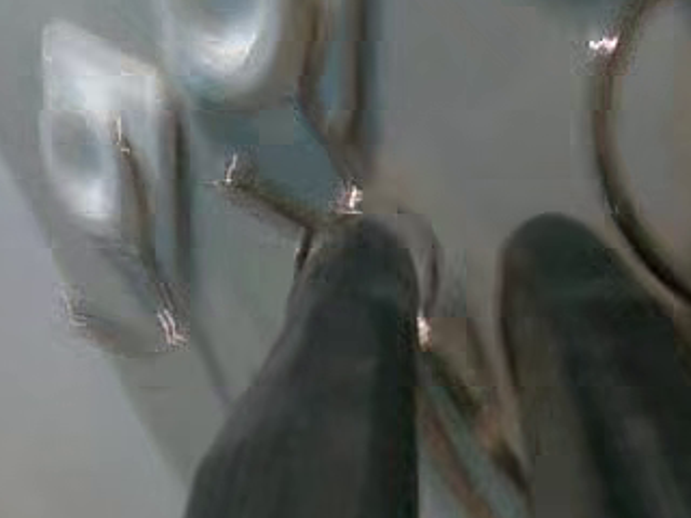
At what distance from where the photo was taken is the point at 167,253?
18.5cm

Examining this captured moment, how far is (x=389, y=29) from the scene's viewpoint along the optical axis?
0.118m

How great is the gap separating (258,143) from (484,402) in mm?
57

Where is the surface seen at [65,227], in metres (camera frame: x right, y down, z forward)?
(-0.069, -0.008, 0.218)

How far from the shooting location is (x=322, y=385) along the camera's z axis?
68mm

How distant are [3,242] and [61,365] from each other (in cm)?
3.9

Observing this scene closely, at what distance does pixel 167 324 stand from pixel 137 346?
1.9 cm

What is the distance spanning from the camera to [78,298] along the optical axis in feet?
0.750

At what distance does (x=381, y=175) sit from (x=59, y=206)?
115mm

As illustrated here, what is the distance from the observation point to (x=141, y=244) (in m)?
0.191

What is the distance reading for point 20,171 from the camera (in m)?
0.228

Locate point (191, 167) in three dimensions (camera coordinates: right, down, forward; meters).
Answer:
(-0.029, -0.018, 0.167)

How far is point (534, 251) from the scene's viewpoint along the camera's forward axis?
9.8cm

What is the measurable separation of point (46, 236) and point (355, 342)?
0.577 feet

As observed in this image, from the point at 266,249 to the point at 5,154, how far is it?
4.26 inches

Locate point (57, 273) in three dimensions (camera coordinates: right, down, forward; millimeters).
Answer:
(-76, 3, 234)

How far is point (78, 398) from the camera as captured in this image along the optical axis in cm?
25.3

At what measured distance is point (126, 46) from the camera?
0.543 ft
